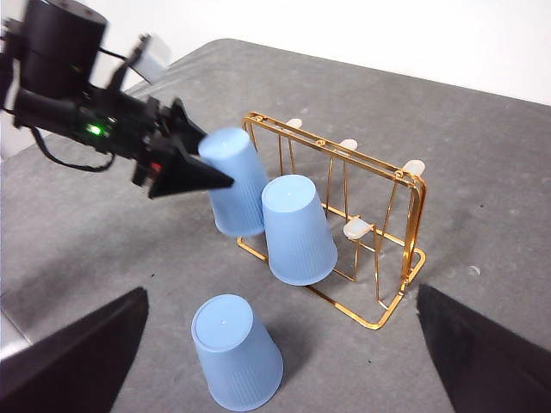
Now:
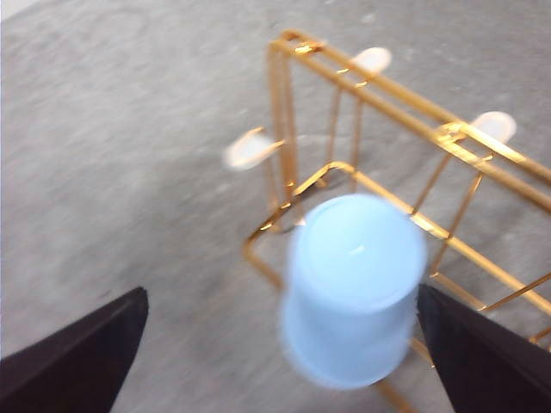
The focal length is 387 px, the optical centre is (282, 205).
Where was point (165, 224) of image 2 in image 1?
[186, 235]
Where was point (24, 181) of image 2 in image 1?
[88, 222]
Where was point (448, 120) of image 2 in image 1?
[318, 138]
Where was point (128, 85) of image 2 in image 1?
hidden
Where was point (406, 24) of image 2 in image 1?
[328, 112]
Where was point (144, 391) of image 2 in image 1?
[182, 321]
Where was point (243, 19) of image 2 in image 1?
[225, 117]
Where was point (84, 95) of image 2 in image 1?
[123, 169]
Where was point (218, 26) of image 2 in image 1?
[209, 122]
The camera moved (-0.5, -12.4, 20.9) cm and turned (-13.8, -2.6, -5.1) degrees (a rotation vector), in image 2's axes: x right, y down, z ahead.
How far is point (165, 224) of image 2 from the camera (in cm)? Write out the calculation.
In image 1: (186, 235)
Lens distortion: small
With the camera's turn undone = (186, 235) rotated by (13.8, 2.6, 5.1) degrees = (205, 133)
Parallax in y = 133 - 224 = -91 px
Pixels from centre = 133 - 205 = -72 px
Depth = (focal length * move down - pixels from centre * move ahead) / parallax = (387 * (-12.4) - (-72) * 20.9) / (-91) = (-4798.8 - (-1504.8)) / (-91) = -3294 / (-91) = 36.2 cm
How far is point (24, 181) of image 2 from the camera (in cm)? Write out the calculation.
In image 1: (88, 222)
Lens distortion: small
With the camera's turn undone = (88, 222) rotated by (13.8, 2.6, 5.1) degrees = (109, 112)
Parallax in x = 109 - 24 = 85 px
Pixels from centre = 109 - 282 = -173 px
Depth = (focal length * move right - pixels from centre * move ahead) / parallax = (387 * (-0.5) - (-173) * 20.9) / 85 = (-193.5 - (-3615.7)) / 85 = 3422.2 / 85 = 40.3 cm
